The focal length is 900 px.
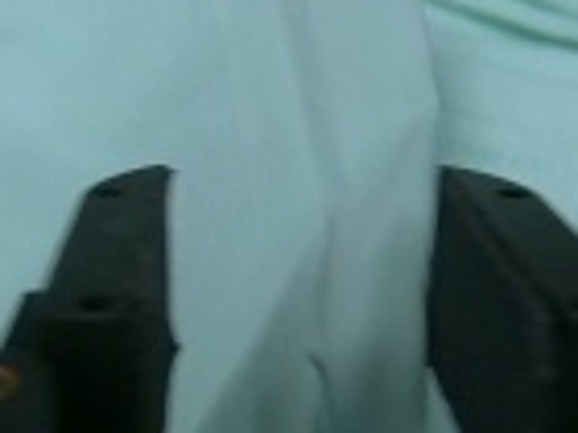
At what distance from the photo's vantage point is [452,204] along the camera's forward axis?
95 millimetres

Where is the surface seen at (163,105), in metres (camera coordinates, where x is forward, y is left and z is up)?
(0.141, 0.020, 0.018)

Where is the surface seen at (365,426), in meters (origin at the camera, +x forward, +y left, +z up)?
(0.108, -0.009, -0.025)

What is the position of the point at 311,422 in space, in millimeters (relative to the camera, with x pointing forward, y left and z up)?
(107, -3, -25)

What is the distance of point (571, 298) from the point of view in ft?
0.253

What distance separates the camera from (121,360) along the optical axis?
7.4 cm

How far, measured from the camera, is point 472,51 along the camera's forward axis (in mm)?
156

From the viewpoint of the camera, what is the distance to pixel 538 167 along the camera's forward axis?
14.1 centimetres

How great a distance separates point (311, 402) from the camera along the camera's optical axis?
108 millimetres

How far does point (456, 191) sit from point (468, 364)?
0.061 feet

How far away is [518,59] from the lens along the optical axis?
0.153 m

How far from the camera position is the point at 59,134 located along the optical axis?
14.2cm

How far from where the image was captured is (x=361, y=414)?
10.8 centimetres
